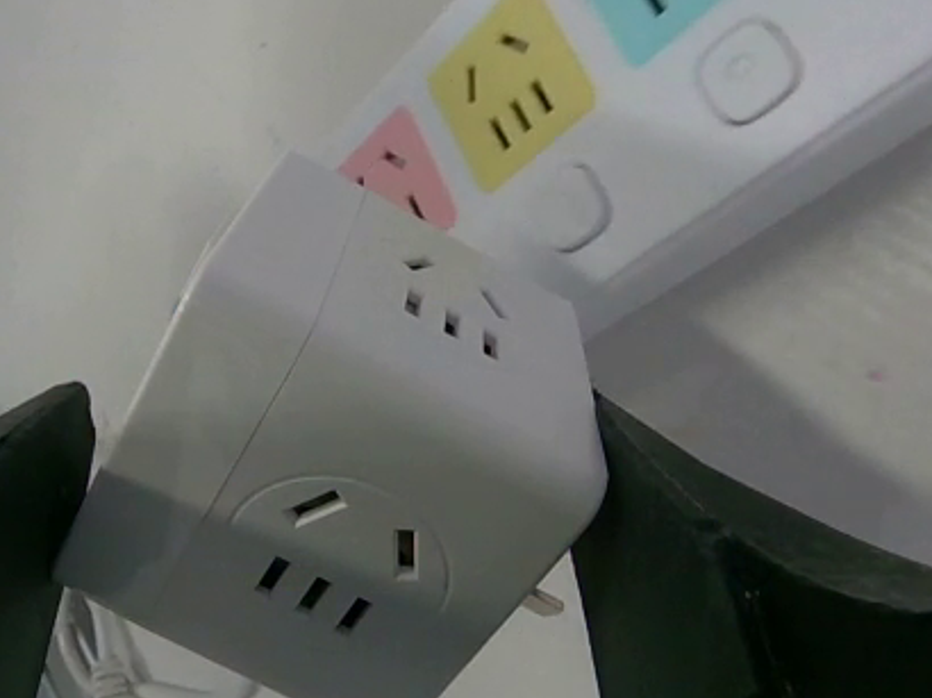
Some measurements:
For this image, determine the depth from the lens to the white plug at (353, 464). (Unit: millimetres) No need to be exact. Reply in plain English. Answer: Its depth is about 115 mm.
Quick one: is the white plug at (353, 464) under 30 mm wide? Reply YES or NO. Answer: NO
